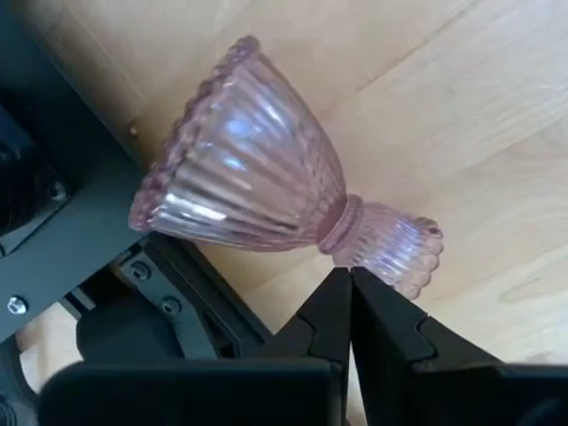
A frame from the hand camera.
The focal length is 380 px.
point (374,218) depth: 0.127 meters
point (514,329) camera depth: 0.159 meters
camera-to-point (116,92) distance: 0.164 meters
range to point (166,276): 0.166 meters
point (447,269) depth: 0.156 meters
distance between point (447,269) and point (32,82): 0.176 meters
